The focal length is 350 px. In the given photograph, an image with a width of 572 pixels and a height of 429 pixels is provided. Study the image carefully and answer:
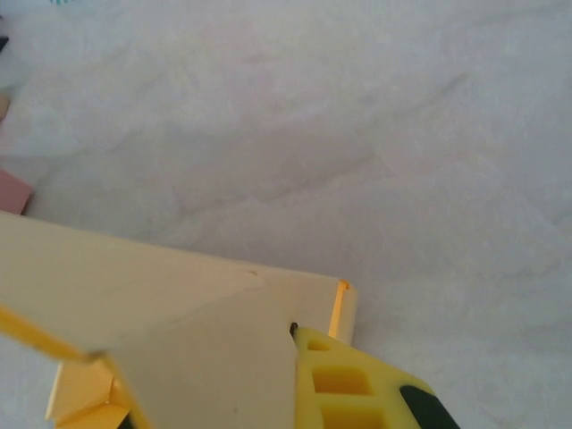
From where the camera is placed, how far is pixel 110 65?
0.388 metres

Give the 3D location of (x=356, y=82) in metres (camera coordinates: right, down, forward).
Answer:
(0.062, -0.110, 0.290)

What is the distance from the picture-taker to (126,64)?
38.1 centimetres

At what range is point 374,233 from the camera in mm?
231

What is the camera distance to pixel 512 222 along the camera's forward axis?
0.697ft

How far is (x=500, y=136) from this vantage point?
0.238 meters

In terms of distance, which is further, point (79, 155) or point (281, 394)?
point (79, 155)

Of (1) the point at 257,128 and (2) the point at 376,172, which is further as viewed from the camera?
(1) the point at 257,128

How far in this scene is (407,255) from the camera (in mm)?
220

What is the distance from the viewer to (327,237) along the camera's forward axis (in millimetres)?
238

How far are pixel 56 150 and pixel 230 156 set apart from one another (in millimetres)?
193

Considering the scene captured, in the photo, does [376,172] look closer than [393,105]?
Yes

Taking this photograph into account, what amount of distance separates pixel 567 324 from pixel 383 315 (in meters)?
0.093

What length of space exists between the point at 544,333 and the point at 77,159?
38.7 centimetres

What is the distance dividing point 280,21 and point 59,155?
25.7 centimetres

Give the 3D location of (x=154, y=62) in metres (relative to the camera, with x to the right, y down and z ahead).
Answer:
(-0.136, -0.164, 0.371)

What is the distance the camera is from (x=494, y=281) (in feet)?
0.659

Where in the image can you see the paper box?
[179, 304]
